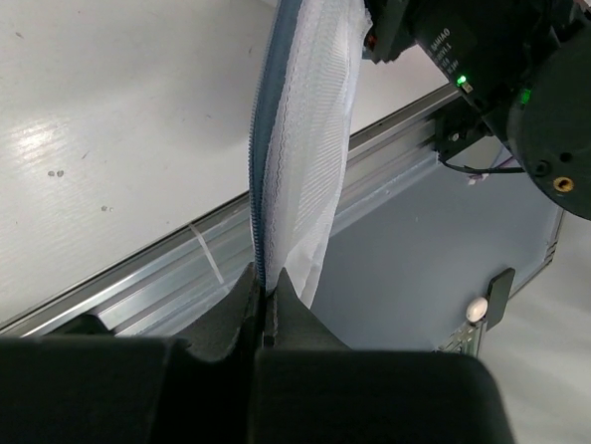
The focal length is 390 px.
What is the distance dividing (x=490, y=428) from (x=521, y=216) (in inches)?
31.63

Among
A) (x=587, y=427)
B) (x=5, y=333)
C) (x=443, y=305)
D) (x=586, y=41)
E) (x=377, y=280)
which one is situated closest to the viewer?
(x=586, y=41)

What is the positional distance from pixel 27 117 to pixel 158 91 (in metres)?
0.08

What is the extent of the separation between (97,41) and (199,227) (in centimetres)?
15.8

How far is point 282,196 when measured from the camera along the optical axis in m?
0.10

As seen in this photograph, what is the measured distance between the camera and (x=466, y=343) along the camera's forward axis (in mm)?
828

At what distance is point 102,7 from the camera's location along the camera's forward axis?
23.2 cm

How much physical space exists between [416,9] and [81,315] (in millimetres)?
312

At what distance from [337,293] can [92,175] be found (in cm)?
32.3

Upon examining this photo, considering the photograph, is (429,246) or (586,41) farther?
(429,246)

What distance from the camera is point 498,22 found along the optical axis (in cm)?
16.0

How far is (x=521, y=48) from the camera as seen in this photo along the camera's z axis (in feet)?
0.53

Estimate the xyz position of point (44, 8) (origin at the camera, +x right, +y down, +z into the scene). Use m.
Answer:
(-0.143, -0.121, 0.216)

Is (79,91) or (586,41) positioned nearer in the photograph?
(586,41)

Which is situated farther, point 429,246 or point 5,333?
point 429,246

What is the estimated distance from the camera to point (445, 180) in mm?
524

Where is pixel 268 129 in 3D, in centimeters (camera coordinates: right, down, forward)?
(-0.7, -2.3, 9.6)

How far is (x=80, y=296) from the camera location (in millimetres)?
300

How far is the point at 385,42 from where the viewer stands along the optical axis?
20.0 cm

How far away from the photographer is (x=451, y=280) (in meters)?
0.67

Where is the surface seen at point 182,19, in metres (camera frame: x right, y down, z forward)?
(-0.076, -0.137, 0.260)

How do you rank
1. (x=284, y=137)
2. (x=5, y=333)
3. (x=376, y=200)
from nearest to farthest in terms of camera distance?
(x=284, y=137), (x=5, y=333), (x=376, y=200)

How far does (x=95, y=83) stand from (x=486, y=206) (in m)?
0.58
